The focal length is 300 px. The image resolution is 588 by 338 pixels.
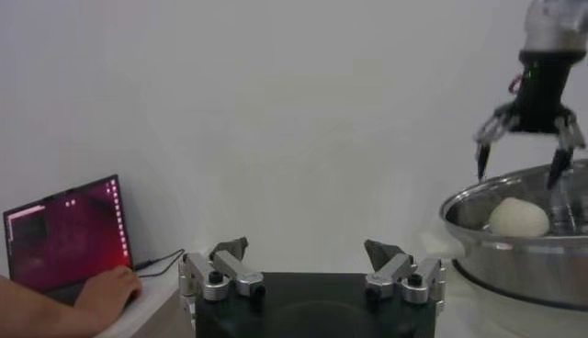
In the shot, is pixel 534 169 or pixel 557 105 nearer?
pixel 557 105

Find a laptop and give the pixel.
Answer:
(64, 234)

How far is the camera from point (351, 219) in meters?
0.730

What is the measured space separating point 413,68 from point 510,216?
1.248ft

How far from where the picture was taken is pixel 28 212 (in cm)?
79.2

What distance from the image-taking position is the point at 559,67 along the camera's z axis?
360 mm

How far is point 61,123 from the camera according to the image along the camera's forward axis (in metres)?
0.806

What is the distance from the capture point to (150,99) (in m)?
0.769

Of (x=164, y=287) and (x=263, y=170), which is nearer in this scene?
(x=164, y=287)

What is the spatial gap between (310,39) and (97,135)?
0.605 metres

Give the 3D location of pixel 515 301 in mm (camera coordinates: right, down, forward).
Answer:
(240, 143, 325)

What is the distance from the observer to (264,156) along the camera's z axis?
29.29 inches

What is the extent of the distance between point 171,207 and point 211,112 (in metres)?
0.269

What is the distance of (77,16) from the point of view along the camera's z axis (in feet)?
2.534

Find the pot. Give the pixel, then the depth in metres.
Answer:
(524,243), 0.298 metres

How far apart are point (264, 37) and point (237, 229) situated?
47.5cm

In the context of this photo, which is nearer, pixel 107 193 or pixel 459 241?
pixel 459 241

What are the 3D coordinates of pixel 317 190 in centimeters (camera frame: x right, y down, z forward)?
(5.3, 4.9, 73.4)

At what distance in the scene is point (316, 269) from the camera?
0.752 m
